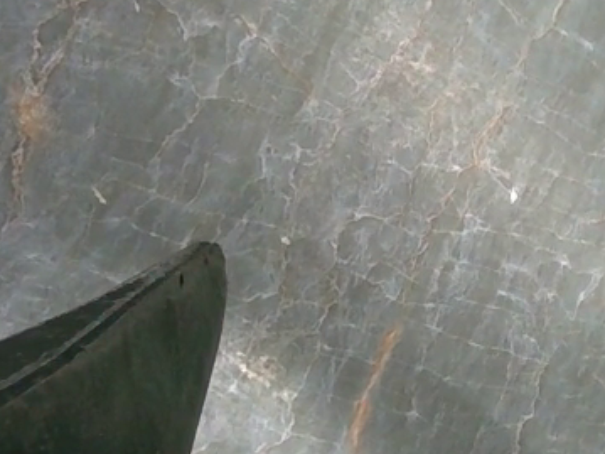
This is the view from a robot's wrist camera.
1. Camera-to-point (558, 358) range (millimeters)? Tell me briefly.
Looks like 346 millimetres.
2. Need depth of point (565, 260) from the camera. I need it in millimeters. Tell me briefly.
Depth: 338 millimetres.
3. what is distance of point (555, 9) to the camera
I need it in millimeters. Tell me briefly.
Somewhere near 316 millimetres.
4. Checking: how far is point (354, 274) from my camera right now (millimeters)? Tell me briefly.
Roughly 315 millimetres from the viewpoint.
